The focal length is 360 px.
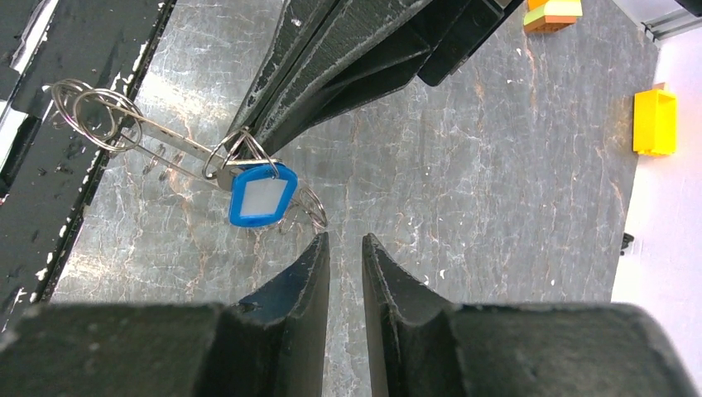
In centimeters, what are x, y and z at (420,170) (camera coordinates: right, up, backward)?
(8.0, 3.3, -40.6)

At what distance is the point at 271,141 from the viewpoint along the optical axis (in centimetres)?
12.3

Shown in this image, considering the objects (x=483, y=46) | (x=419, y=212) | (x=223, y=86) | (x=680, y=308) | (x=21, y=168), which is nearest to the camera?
(x=21, y=168)

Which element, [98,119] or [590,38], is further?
[590,38]

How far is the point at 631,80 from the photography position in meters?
0.594

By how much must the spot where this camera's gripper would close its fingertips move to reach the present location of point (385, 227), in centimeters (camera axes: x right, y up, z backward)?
(4.0, -1.4, -23.6)

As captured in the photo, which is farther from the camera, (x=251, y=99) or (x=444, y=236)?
(x=444, y=236)

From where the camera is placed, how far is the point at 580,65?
53.5cm

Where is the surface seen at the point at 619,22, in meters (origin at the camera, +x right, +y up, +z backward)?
(0.441, 0.289, -0.579)

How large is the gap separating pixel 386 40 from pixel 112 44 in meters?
0.259

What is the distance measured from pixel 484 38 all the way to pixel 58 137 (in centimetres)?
29.9

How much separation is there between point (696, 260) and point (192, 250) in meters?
0.680

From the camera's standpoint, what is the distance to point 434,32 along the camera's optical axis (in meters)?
0.124

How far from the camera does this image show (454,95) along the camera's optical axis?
16.86 inches

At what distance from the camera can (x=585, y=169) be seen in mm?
539

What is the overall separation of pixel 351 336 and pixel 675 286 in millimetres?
512

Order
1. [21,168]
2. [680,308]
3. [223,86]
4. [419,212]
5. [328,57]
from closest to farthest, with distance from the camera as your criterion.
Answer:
1. [328,57]
2. [21,168]
3. [223,86]
4. [419,212]
5. [680,308]

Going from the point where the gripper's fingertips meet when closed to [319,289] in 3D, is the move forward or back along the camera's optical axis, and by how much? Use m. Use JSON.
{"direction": "back", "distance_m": 0.053}

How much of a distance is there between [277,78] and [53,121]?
0.819 ft

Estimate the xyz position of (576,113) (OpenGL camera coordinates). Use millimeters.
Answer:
(339, 128, -530)

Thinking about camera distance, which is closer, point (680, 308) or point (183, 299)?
point (183, 299)

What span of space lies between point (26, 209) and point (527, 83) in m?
0.553

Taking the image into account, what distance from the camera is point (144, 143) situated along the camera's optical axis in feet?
0.945

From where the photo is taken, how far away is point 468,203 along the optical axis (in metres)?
0.437

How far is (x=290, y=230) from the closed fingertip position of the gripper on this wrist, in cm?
19.9

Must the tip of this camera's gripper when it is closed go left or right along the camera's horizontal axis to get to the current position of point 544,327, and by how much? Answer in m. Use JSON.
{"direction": "right", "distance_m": 0.019}

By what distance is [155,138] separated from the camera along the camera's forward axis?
291mm
